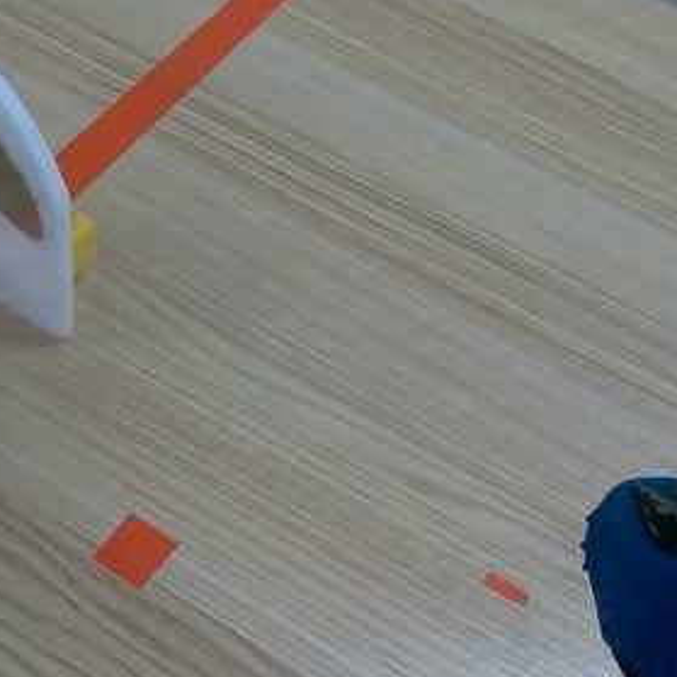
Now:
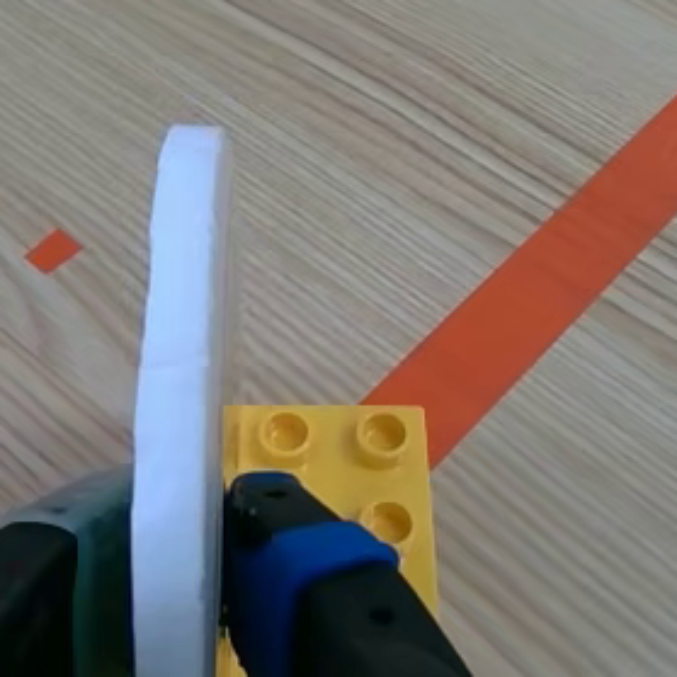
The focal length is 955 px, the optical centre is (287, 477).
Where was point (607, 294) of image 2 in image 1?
[158, 125]
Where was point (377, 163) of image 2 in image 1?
[35, 68]
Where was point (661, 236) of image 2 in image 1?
[186, 97]
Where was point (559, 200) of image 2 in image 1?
[132, 82]
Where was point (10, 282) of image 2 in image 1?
out of view
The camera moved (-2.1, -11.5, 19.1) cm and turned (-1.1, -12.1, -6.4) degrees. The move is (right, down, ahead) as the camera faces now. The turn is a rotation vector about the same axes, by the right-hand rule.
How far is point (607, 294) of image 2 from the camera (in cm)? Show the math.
Same point in image 1: (158, 125)
Lens distortion: small
Corrected for the turn = (158, 125) rotated by (1.1, 12.1, 6.4) degrees = (401, 104)
Shift in x = 401 - 607 = -206 px
Pixels from centre = 401 - 287 = 114 px
Depth = (focal length × move right - pixels from centre × move ahead) / shift = (955 × (-2.1) - 114 × 19.1) / (-206) = (-2005.5 - 2177.4) / (-206) = -4182.9 / (-206) = 20.3 cm
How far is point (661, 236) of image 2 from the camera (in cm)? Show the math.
Same point in image 1: (186, 97)
Lens distortion: small
Corrected for the turn = (186, 97) rotated by (1.1, 12.1, 6.4) degrees = (433, 76)
Shift in x = 433 - 661 = -228 px
Pixels from centre = 433 - 287 = 146 px
Depth = (focal length × move right - pixels from centre × move ahead) / shift = (955 × (-2.1) - 146 × 19.1) / (-228) = (-2005.5 - 2788.6) / (-228) = -4794.1 / (-228) = 21.0 cm
